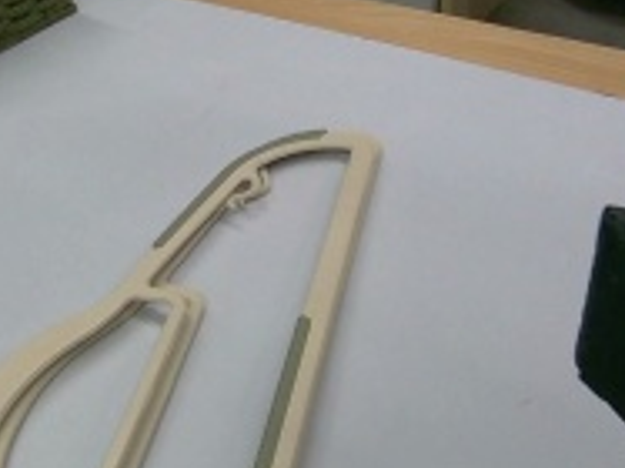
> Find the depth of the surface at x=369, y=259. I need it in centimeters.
~33.3cm
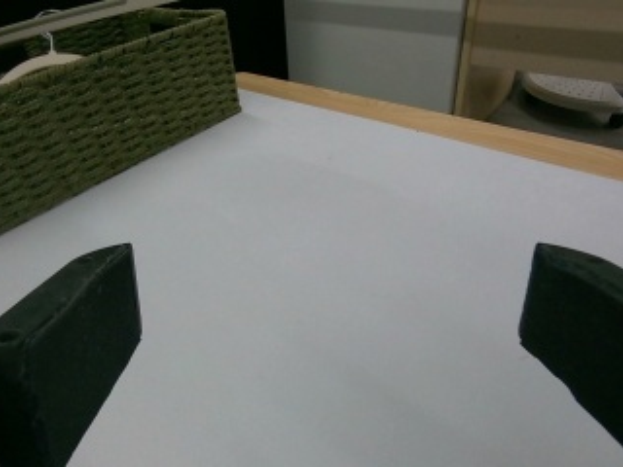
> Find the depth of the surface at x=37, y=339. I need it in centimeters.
~5.9cm
